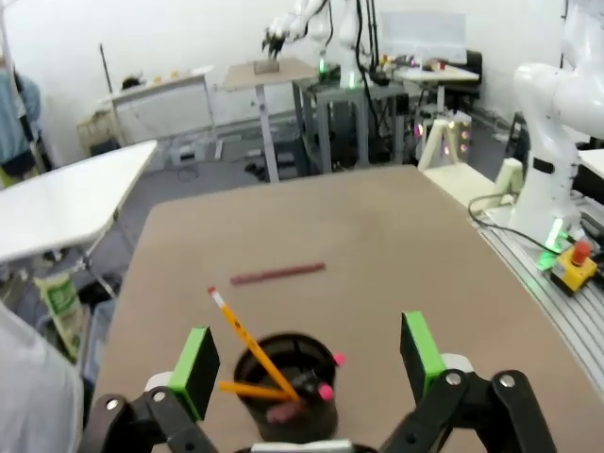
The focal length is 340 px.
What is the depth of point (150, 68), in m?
3.356
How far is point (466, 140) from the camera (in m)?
2.833
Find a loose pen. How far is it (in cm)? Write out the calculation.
Pixel: (278, 274)
Edges: (230, 282), (325, 264)
Apparent span = sqrt((325 - 230)**2 + (282 - 264)**2) = 97 px
Actual span ~ 14.2 cm
Depth = focal length * actual span / apparent span = 340 * 14.2 / 97 = 49.8 cm
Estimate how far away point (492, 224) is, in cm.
76.2
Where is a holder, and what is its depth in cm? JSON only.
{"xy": [284, 387], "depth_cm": 26.7}
